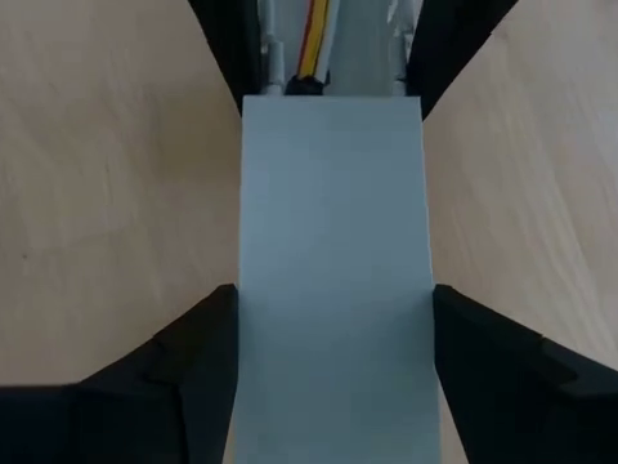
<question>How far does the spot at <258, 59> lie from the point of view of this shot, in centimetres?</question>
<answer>11.2 centimetres</answer>
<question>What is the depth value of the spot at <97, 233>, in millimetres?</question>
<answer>157 millimetres</answer>
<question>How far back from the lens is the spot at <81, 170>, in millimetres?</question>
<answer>159 millimetres</answer>
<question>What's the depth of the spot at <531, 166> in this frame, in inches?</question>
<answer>7.3 inches</answer>
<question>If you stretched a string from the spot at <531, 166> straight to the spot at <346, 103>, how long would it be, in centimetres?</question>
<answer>11.4 centimetres</answer>
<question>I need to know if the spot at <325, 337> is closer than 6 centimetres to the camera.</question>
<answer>no</answer>
